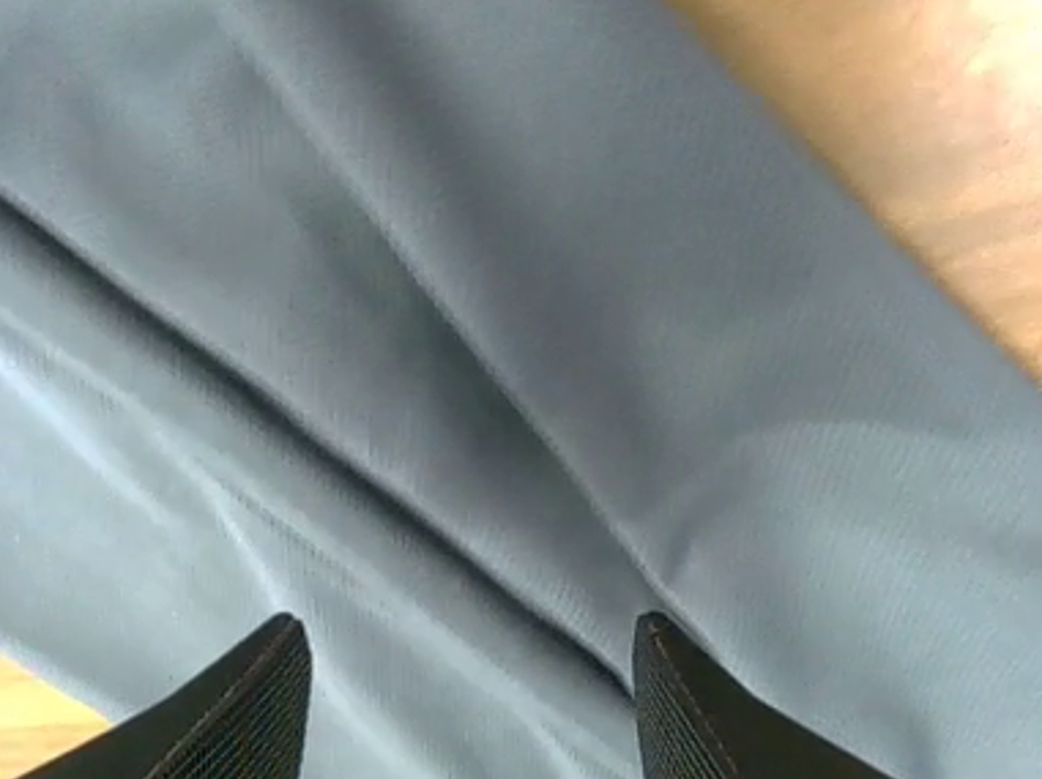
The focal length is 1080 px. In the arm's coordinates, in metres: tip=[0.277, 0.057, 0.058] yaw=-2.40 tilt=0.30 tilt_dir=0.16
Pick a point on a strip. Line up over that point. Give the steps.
Strip: at (447, 326)
Going straight down, the gripper lands at: (538, 439)
Offset right in the picture ≈ -0.015 m
Offset up in the picture ≈ 0.019 m
Picture right, in the arm's axes = (cos(yaw), sin(yaw)) = (cos(-2.40), sin(-2.40)) = (-0.737, -0.675)
Picture up, in the arm's axes = (-sin(yaw), cos(yaw)) = (0.675, -0.737)
Move = offset right × picture right + offset up × picture up = -0.015 × (-0.737, -0.675) + 0.019 × (0.675, -0.737) = (0.024, -0.004) m
New position = tip + move = (0.277, 0.057) + (0.024, -0.004) = (0.301, 0.053) m
Distance to move = √(0.024² + (-0.004)²) = 0.024 m
Lined up already (within 0.02 m)? 0.024 ≥ 0.02, so no
